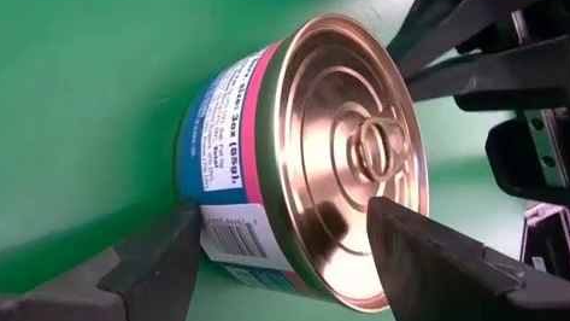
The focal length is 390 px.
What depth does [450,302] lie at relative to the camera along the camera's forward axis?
0.074 m

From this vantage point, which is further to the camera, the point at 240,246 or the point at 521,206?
the point at 521,206

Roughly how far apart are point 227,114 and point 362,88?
0.144ft

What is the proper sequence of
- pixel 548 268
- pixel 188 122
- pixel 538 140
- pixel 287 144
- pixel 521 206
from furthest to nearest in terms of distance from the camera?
pixel 548 268 > pixel 521 206 > pixel 538 140 > pixel 188 122 > pixel 287 144

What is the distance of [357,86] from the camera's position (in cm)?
11.8

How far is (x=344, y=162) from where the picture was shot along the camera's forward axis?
0.106m

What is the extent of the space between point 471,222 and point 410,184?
21.6 cm

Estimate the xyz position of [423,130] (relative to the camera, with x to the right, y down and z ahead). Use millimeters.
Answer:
(91, -20, 266)

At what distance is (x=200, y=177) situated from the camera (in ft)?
0.338

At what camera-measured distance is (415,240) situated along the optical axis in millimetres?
84

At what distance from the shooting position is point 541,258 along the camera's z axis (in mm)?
622

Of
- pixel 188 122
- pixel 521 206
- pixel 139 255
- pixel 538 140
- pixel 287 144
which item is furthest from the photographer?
pixel 521 206

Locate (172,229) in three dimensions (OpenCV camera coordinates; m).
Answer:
(-0.024, 0.015, 0.082)

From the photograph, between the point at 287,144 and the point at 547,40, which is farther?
the point at 547,40

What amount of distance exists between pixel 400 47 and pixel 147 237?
12.1cm

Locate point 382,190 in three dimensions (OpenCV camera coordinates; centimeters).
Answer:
(2.8, 0.9, 11.8)

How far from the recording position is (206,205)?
0.103m

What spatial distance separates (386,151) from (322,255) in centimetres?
4.1

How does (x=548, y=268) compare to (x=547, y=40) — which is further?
(x=548, y=268)

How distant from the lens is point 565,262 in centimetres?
61.2

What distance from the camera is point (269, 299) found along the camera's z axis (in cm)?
13.3

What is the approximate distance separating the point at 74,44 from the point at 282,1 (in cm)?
9.5

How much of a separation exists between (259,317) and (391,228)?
5.9 centimetres
